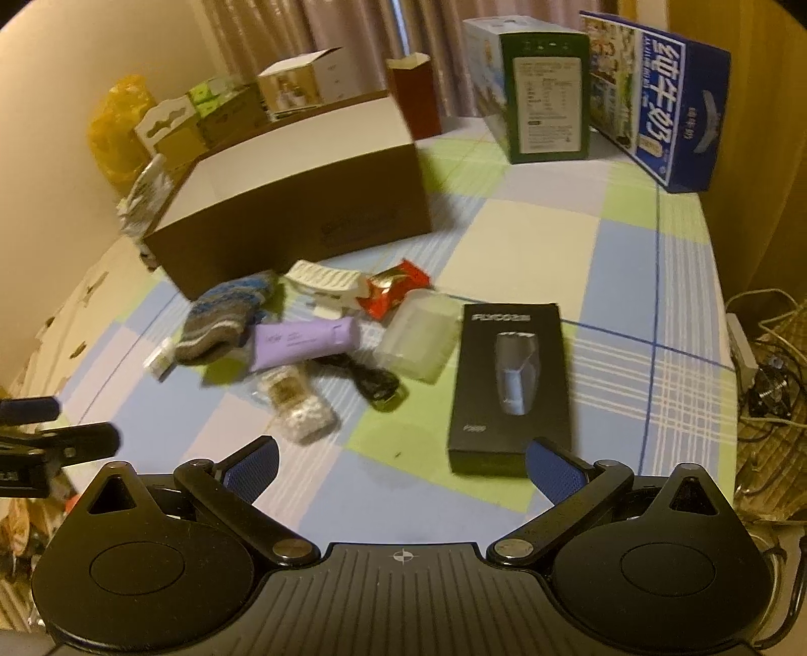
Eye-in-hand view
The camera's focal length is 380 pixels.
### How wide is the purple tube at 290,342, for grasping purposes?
1.3 in

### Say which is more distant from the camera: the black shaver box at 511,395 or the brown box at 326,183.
The brown box

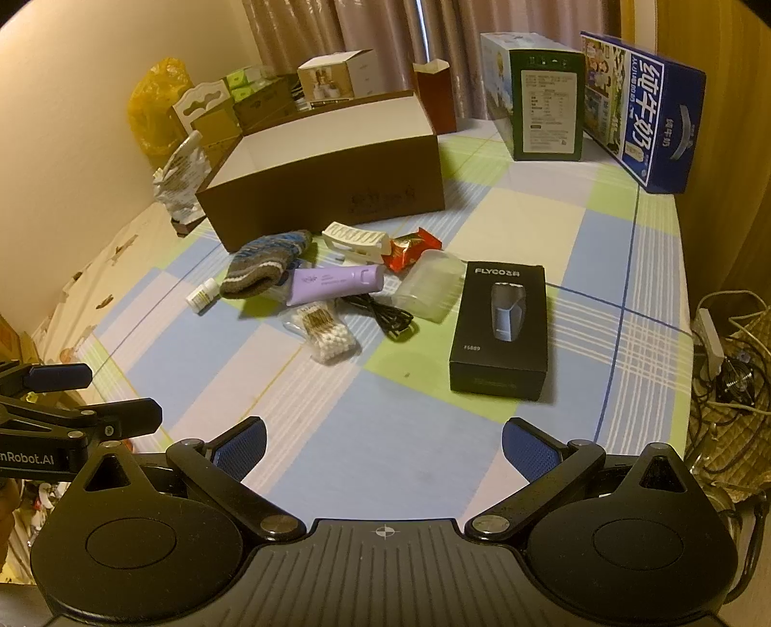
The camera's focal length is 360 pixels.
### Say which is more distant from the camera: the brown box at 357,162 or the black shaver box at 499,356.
The brown box

